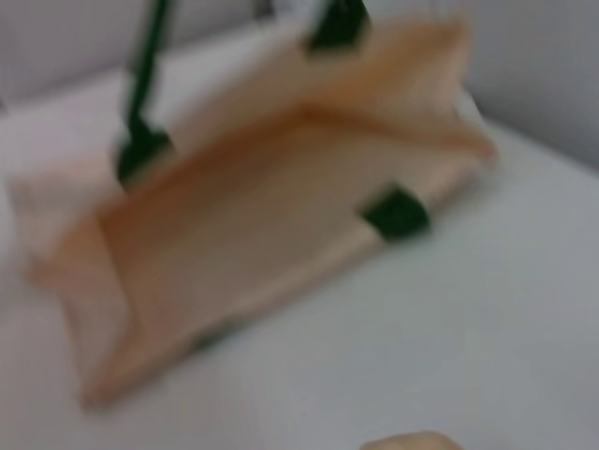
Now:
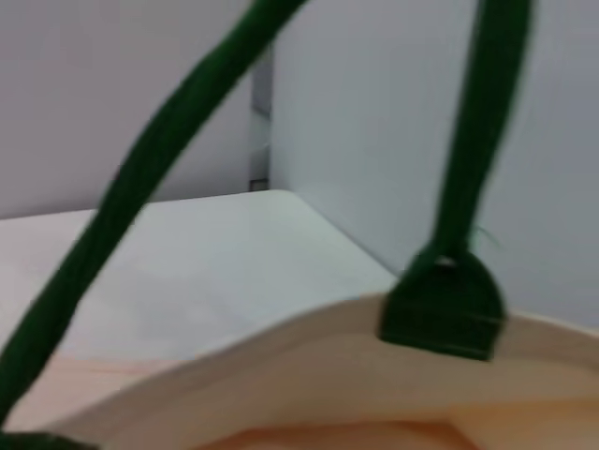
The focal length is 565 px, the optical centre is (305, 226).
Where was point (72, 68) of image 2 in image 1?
out of view
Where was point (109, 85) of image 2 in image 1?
out of view
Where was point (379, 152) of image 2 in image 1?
out of view
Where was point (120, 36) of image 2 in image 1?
out of view
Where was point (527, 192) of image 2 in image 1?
out of view
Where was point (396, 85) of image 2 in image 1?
out of view
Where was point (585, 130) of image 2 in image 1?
out of view
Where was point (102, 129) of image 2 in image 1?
[130, 15]
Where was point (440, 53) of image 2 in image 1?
out of view
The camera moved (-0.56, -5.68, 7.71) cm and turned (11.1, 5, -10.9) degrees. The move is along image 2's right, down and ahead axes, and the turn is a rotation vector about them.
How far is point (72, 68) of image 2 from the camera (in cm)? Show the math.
In image 1: out of view, so can't triangulate
Estimated depth ≈ 65.3 cm
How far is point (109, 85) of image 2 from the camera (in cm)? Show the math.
In image 1: out of view, so can't triangulate
Estimated depth ≈ 68.1 cm
